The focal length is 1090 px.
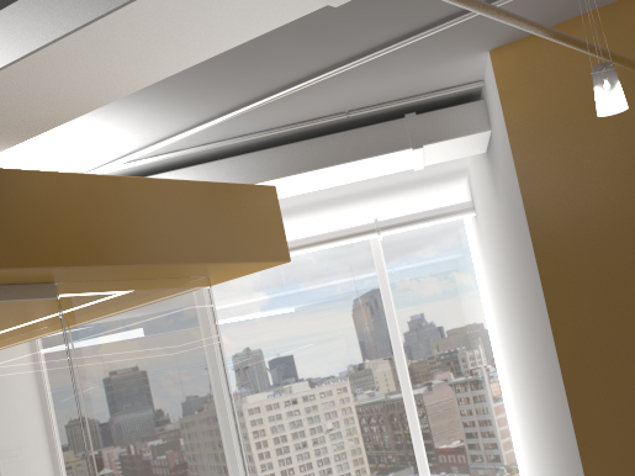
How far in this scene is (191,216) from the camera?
29.0 ft

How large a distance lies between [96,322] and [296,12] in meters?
3.56

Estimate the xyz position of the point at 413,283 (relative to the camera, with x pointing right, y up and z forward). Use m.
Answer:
(1.48, -0.70, 16.86)

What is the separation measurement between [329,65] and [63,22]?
3297 mm

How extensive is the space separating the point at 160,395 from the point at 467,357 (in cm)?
866

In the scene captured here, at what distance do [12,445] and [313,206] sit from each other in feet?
24.1

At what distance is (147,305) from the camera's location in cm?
888

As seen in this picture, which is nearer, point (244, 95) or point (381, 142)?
point (244, 95)

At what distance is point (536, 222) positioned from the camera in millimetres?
8702

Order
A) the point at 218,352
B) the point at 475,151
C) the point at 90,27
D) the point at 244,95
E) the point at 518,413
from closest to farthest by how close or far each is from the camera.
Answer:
the point at 90,27, the point at 244,95, the point at 218,352, the point at 475,151, the point at 518,413

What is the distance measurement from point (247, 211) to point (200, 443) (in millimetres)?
2017

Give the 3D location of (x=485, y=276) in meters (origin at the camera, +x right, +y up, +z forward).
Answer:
(2.30, -0.53, 14.96)

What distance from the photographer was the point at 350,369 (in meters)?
16.8

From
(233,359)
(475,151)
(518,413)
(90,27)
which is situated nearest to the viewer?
(90,27)

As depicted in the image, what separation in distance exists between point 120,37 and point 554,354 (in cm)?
472

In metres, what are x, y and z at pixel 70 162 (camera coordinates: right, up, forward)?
(-2.16, 0.66, 9.64)

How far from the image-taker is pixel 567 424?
8.85 meters

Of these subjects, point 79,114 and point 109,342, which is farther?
point 109,342

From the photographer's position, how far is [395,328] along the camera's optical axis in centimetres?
1674

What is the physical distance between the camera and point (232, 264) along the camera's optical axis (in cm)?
917

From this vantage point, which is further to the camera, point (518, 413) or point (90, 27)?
point (518, 413)

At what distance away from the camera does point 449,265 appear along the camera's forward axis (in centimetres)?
1683

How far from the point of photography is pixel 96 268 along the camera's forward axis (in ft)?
25.9
